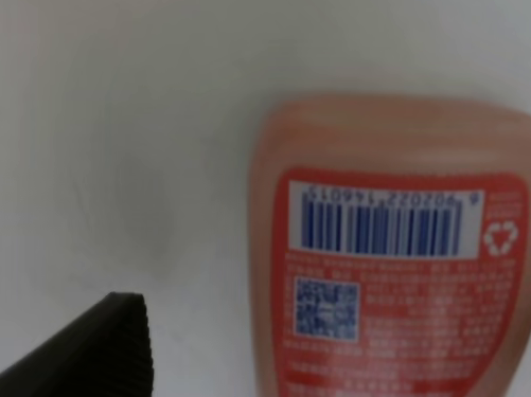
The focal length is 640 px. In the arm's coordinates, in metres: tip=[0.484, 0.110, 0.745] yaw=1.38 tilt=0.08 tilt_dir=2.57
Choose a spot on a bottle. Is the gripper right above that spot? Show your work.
Bottle: pixel (405, 247)
Where the gripper would land: (359, 311)
Offset right in the image ≈ 0.006 m
Offset up in the image ≈ 0.022 m
Image right, in the arm's axes = (cos(yaw), sin(yaw)) = (cos(1.38), sin(1.38)) = (0.190, 0.982)
Image up, in the arm's axes = (-sin(yaw), cos(yaw)) = (-0.982, 0.190)
Move = offset right * image right + offset up * image up = 0.006 * (0.190, 0.982) + 0.022 * (-0.982, 0.190) = (-0.020, 0.010) m
New position = tip + move = (0.484, 0.110) + (-0.020, 0.010) = (0.464, 0.120) m
Length of the move = sqrt((-0.020)^2 + 0.010^2) = 0.022 m
Lined up (within 0.02 m)? 0.022 >= 0.02, so no
